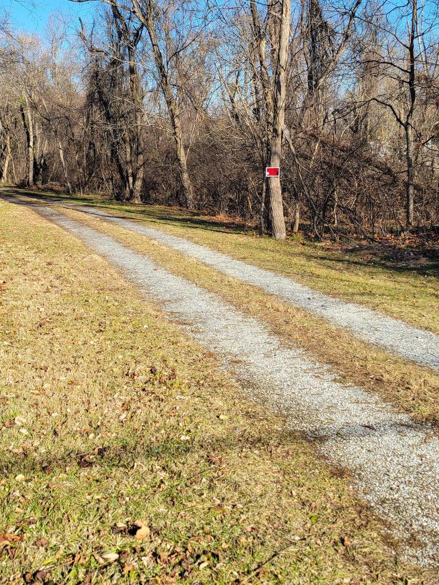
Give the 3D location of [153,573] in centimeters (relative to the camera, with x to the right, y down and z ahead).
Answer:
(-32, 137, 265)

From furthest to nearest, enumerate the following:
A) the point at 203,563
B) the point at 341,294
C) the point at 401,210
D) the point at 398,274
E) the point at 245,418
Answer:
the point at 401,210 → the point at 398,274 → the point at 341,294 → the point at 245,418 → the point at 203,563

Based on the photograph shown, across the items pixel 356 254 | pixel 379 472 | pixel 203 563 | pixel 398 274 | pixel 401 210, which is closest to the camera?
pixel 203 563

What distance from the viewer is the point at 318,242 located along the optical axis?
45.8ft

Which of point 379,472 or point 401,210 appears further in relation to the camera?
point 401,210

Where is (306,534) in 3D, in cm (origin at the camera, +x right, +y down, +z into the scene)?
(47, 131, 290)

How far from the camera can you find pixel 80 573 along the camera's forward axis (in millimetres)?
2668

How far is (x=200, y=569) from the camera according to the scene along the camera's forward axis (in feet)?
8.75

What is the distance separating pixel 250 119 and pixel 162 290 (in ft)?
29.4

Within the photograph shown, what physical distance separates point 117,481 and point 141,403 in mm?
1122

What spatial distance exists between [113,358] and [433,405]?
3.09 meters

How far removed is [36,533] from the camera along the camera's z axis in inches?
116

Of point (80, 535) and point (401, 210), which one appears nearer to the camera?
point (80, 535)

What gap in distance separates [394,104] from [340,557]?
63.7ft

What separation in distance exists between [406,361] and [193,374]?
2190 mm

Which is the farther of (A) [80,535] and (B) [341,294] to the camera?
(B) [341,294]

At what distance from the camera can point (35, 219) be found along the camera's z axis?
58.3 ft

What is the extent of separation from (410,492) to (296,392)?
1.55 metres

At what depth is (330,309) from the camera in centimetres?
733

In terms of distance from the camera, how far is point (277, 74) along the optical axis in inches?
545

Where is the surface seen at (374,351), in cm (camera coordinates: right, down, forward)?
(169, 63, 566)

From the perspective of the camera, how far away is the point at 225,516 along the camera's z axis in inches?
121

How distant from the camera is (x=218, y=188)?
70.7ft
